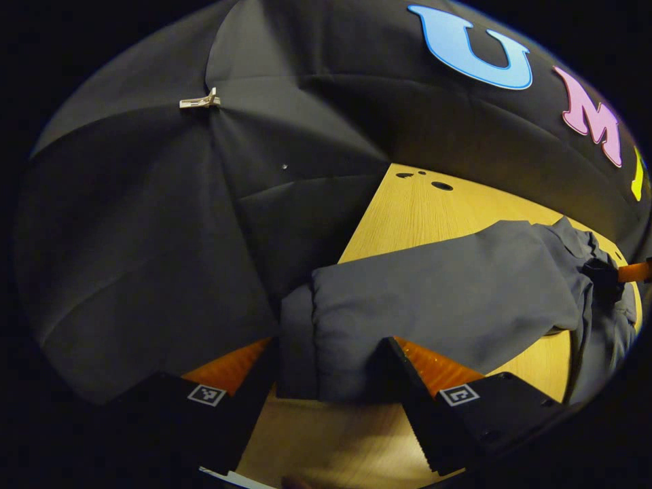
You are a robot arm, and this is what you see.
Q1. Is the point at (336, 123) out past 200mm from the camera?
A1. yes

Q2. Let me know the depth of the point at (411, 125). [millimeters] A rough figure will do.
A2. 440mm, roughly.

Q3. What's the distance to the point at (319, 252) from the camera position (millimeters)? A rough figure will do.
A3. About 641mm.

